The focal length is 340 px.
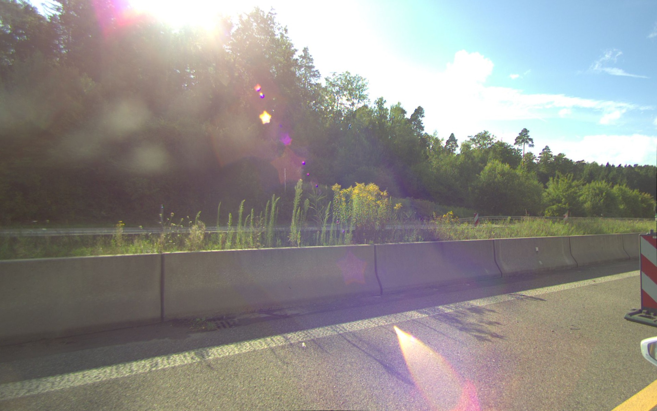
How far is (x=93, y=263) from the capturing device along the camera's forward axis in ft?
13.3

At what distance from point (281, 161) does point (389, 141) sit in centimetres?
3318

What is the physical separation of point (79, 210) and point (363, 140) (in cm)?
4165

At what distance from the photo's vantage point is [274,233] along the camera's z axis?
6835 mm

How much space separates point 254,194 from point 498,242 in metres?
22.0

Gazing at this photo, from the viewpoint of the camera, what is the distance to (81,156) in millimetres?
21974

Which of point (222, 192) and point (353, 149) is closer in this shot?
point (222, 192)

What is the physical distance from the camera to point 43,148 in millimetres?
20547

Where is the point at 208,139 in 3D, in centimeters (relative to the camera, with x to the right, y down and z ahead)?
(-972, -519, 2672)

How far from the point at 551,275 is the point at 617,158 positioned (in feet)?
11.4

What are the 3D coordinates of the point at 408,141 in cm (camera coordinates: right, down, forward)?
(1385, -1136, 5995)

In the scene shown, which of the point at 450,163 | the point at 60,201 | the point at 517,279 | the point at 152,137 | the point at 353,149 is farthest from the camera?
the point at 450,163

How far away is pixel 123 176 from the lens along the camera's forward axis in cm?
2316

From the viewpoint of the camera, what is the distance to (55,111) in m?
21.6

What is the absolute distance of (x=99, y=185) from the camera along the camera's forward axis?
22625 mm

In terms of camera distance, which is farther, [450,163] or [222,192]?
[450,163]

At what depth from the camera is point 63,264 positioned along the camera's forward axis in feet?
12.8

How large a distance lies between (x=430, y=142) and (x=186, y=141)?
49323 mm

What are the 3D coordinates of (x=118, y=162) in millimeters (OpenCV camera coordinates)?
(-14391, -2946, 22777)

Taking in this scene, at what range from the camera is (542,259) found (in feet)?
29.0

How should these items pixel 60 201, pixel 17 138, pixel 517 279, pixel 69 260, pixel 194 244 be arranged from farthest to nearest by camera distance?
pixel 60 201
pixel 17 138
pixel 517 279
pixel 194 244
pixel 69 260

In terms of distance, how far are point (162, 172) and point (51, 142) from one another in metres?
6.28

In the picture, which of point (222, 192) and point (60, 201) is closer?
point (60, 201)
